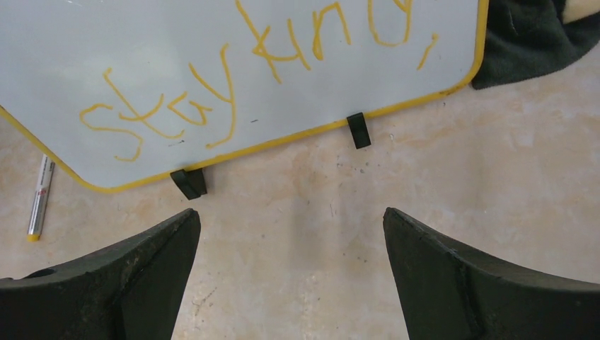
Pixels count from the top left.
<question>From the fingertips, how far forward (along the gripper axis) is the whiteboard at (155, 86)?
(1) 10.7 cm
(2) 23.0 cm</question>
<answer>(1)</answer>
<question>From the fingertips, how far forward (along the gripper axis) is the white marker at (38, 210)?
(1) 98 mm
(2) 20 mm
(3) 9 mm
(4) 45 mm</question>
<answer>(1)</answer>
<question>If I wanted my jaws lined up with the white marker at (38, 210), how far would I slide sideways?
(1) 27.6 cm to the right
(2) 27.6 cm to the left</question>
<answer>(2)</answer>
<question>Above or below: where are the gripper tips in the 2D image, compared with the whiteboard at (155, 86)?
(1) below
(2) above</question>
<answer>(1)</answer>
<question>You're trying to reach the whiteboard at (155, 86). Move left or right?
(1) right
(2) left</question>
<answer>(2)</answer>
